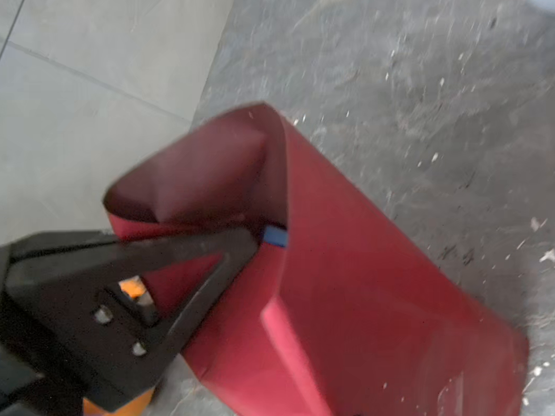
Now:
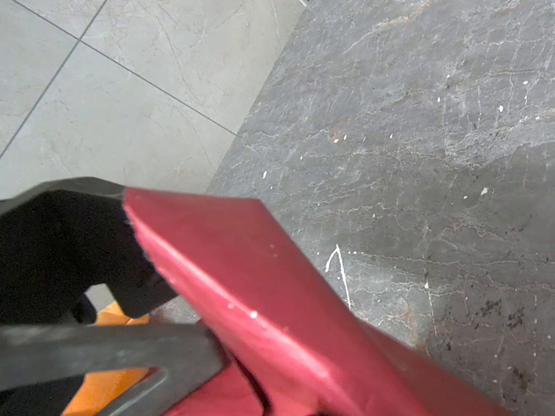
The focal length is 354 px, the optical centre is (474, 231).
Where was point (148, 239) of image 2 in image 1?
moved
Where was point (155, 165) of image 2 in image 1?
[113, 162]
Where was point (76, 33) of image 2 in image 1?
[2, 35]
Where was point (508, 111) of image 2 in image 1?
[448, 84]
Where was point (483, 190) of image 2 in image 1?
[434, 156]
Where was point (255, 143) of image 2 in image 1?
hidden
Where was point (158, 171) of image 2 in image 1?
[117, 167]
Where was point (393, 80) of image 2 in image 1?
[341, 58]
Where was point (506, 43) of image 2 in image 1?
[441, 19]
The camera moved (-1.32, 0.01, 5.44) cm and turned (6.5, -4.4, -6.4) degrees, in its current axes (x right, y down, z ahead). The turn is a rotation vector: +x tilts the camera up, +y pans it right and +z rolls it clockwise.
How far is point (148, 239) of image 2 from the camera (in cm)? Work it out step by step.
Match in image 1: it moved, so can't triangulate
Depth ≈ 8.7 cm
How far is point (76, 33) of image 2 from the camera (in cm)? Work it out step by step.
Match in image 1: (2, 35)
Lens distortion: small, but non-square pixels can throw off triangulation
Depth ≈ 45.6 cm
